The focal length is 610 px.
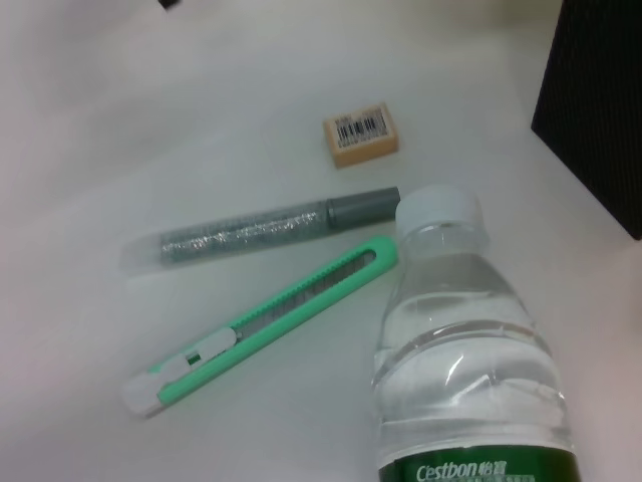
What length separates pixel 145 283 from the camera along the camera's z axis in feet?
0.921

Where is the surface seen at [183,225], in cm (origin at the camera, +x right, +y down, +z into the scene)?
(-6.9, -0.8, 29.2)

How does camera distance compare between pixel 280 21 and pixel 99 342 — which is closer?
pixel 99 342

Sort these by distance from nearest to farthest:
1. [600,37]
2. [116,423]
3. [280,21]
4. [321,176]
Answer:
1. [600,37]
2. [116,423]
3. [321,176]
4. [280,21]

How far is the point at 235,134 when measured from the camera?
0.312m

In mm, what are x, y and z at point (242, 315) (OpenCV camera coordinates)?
(-36, 31, 259)

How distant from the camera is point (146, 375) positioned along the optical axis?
0.253 m

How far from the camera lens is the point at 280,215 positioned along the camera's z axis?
0.899 ft

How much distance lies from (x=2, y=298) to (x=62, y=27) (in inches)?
6.78

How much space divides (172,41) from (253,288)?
16.4 cm

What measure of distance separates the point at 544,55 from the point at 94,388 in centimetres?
26.2

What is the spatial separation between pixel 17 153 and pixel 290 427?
0.693 feet

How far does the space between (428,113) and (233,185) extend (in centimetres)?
10.2

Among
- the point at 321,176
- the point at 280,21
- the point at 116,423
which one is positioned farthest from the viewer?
the point at 280,21

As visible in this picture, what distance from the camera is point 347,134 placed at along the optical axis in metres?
0.285

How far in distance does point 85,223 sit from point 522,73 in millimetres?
227

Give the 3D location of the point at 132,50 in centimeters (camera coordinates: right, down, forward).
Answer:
(-11.1, -10.9, 34.8)

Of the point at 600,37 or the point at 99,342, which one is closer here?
the point at 600,37

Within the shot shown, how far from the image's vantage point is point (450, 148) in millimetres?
289

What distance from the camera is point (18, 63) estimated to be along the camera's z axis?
357 millimetres

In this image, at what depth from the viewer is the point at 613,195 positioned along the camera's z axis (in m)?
0.253

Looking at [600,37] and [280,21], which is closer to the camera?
[600,37]

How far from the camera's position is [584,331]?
0.241 metres
